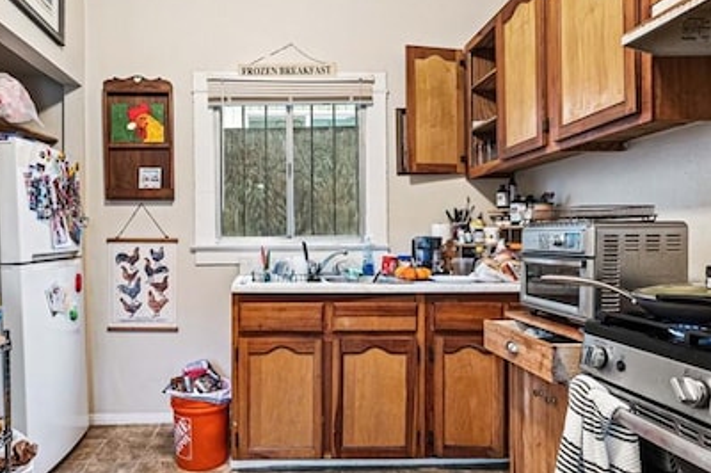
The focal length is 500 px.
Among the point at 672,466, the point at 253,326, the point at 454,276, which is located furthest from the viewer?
the point at 454,276

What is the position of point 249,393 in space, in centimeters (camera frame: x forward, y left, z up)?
(235, 52, -76)

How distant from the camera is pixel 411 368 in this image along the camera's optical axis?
8.20 ft

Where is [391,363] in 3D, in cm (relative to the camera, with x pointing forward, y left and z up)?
(248, -16, -62)

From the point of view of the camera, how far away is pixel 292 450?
7.84 ft

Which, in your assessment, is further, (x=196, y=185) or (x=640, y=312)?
(x=196, y=185)

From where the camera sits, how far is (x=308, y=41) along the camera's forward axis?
3053 millimetres

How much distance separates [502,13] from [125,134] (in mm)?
2167

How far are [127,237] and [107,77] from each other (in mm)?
990

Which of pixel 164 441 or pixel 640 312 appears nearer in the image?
pixel 640 312

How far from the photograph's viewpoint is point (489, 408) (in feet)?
8.42

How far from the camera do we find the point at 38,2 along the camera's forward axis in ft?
7.03

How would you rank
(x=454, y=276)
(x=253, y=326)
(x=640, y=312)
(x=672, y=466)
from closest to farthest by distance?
(x=672, y=466)
(x=640, y=312)
(x=253, y=326)
(x=454, y=276)

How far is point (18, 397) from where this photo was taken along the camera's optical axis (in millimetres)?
1882

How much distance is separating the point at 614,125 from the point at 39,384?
8.16ft

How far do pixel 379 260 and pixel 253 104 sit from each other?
48.8 inches

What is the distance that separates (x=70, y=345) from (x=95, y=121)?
4.51 ft

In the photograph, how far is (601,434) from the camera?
125cm

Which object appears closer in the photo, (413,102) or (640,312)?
(640,312)

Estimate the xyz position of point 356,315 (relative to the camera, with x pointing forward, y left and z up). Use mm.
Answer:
(2444, 13, -386)

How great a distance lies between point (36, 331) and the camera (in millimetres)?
1959

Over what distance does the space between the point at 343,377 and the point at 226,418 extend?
654 mm

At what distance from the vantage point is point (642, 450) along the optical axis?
122 centimetres
